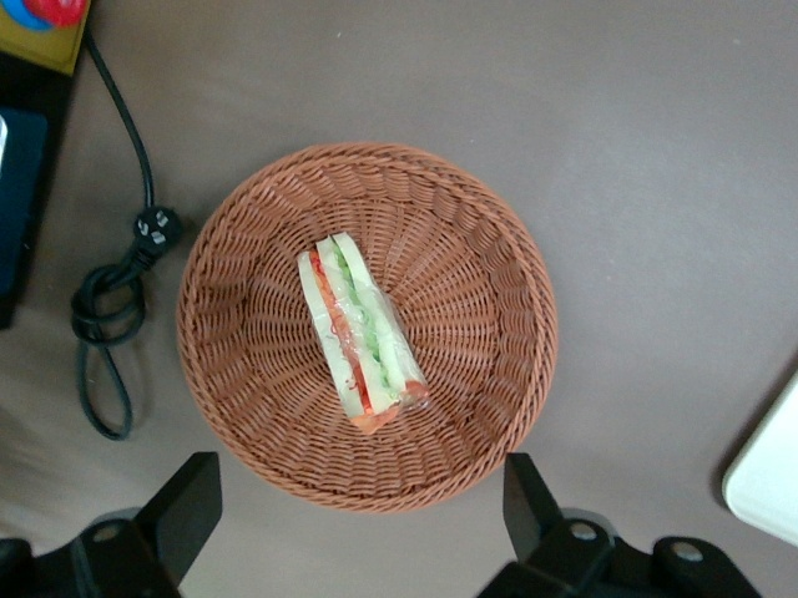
Q1. The sandwich at pixel (358, 332) vs the basket at pixel (481, 249), which is nearer the lens?
A1. The sandwich

Q2. Determine the physical width of the basket at pixel (481, 249).
A2. 288 mm

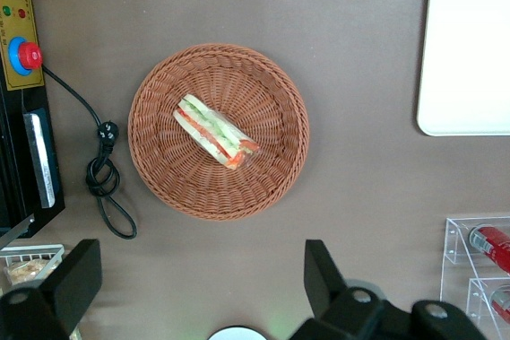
Q3. The sandwich at pixel (214, 132) vs the round reddish-brown basket at pixel (158, 154), which is nearer the lens?
A3. The sandwich

Q4. Determine the physical width of the sandwich at pixel (214, 132).
A4. 54 mm

